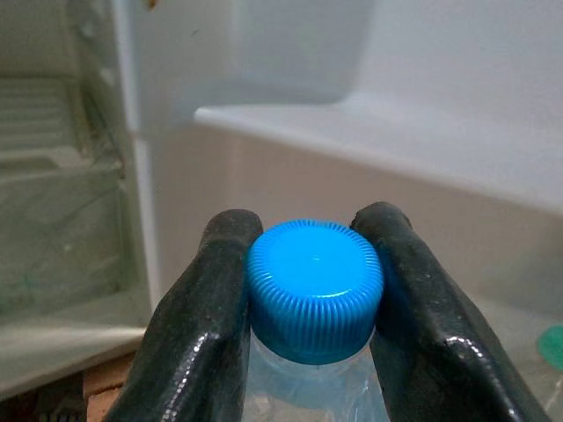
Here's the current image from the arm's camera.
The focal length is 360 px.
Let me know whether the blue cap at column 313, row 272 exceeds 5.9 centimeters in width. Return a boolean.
False

